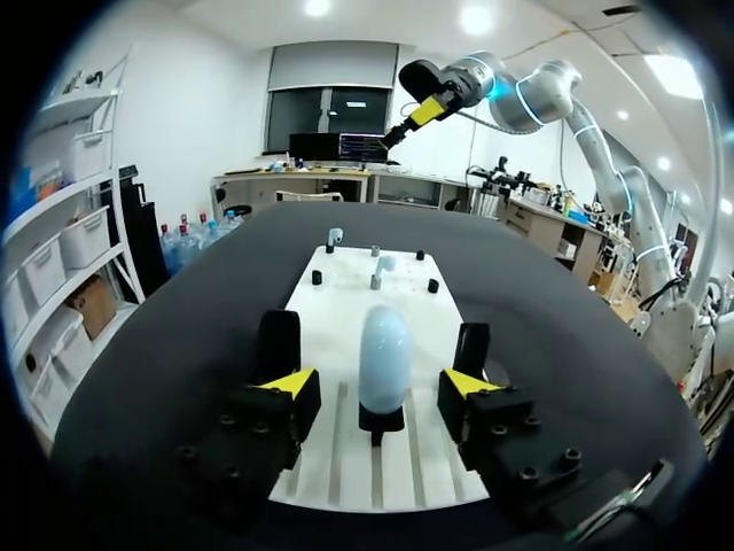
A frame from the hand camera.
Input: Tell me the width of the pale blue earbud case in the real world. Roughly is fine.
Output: 2 centimetres
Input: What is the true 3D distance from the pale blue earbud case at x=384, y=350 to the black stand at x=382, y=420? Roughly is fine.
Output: 3 centimetres
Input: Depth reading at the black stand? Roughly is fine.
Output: 10 centimetres
